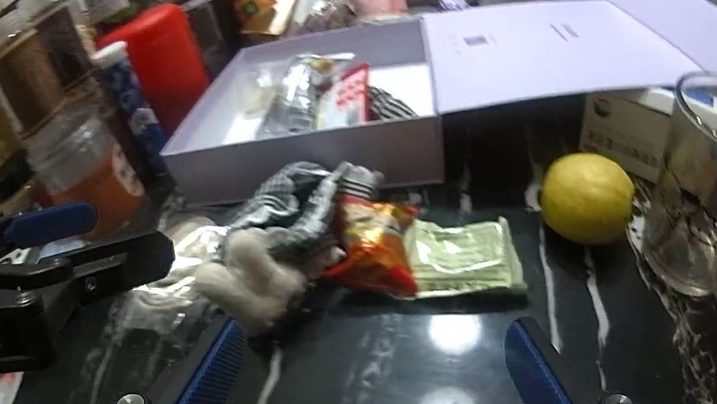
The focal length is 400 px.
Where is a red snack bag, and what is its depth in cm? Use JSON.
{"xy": [370, 228], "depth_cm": 23.0}
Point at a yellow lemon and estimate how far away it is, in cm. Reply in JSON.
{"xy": [587, 196], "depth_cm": 20.2}
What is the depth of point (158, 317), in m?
0.248
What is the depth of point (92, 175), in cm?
27.2
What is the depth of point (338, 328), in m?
0.224
